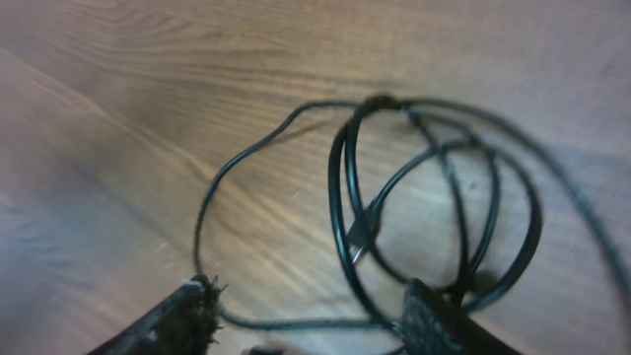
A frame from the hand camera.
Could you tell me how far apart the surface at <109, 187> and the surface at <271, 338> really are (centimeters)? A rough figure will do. Looks like 23 cm.
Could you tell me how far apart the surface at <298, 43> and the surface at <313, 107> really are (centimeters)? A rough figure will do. Looks like 6 cm.
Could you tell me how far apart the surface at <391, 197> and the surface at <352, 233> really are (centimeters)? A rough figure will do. Looks like 4 cm.
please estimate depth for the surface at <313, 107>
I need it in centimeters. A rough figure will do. I'd estimate 26 cm.
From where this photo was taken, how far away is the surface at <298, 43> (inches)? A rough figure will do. 11 in, roughly.
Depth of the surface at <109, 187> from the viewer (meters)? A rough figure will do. 0.33 m, roughly.
